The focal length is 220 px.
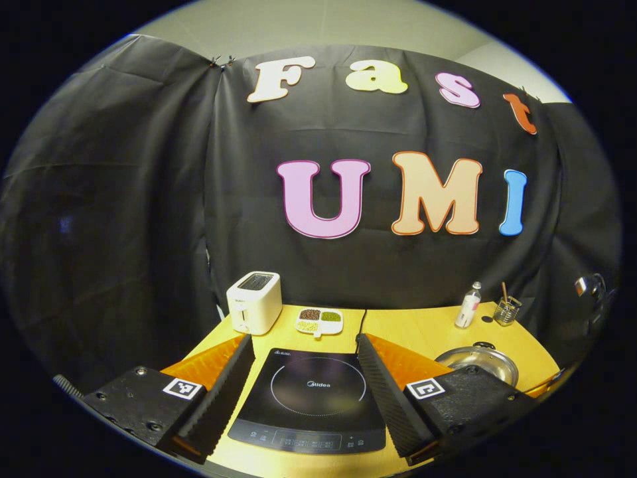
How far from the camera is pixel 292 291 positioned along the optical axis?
0.82 meters

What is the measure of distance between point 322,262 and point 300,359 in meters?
0.42

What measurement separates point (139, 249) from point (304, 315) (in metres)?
0.63

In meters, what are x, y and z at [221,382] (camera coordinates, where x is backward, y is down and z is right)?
(-0.069, 0.075, -0.044)

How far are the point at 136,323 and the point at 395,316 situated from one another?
0.94 meters

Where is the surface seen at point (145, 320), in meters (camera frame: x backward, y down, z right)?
(-0.502, 0.324, -0.599)

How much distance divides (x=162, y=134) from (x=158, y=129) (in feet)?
0.10

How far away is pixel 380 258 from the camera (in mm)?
749

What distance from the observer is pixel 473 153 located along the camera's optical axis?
623 millimetres

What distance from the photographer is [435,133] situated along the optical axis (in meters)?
0.64

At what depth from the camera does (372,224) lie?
2.411 ft

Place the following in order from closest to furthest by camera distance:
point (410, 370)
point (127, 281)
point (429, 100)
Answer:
1. point (410, 370)
2. point (127, 281)
3. point (429, 100)

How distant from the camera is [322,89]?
668 mm

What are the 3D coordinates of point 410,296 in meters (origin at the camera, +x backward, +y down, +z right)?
(-0.755, 0.254, 0.365)

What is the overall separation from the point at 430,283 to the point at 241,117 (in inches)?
43.30

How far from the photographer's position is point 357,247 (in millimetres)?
755

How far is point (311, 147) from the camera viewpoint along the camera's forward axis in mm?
719

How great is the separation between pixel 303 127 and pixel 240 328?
836 mm

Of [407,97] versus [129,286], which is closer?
[129,286]

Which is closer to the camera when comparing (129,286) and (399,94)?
(129,286)

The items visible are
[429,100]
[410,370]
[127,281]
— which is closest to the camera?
[410,370]

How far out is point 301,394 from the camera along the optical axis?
307 mm
